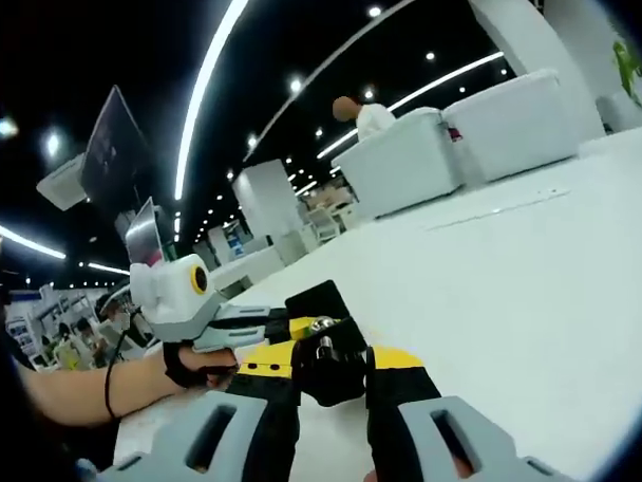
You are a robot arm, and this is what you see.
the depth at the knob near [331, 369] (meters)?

0.09

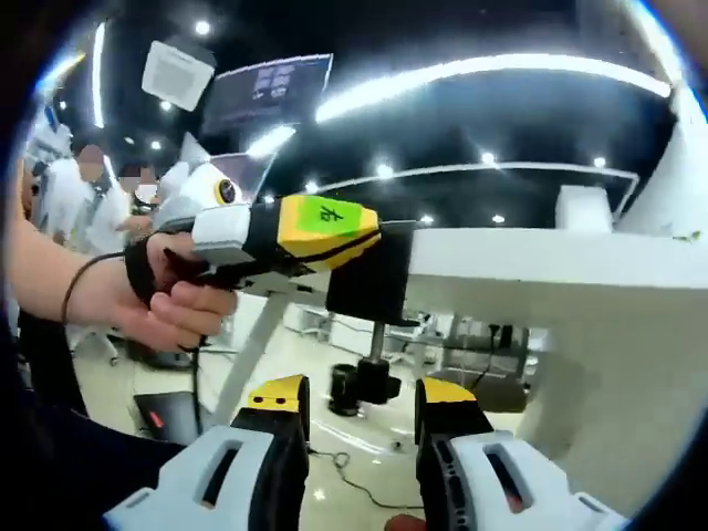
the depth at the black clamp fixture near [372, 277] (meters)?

0.12

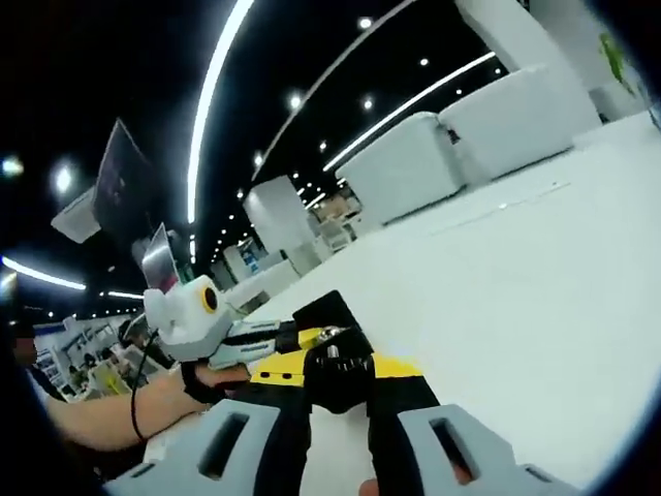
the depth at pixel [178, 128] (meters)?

1.78

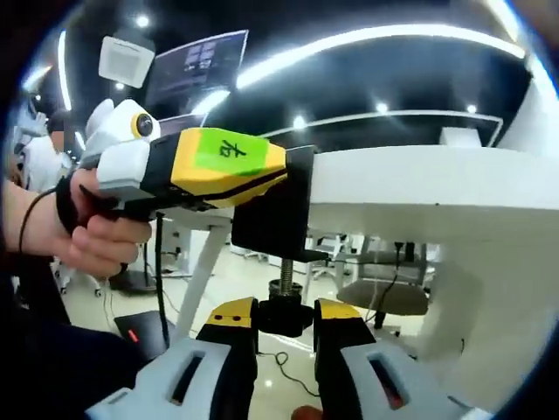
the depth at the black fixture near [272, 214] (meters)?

0.09

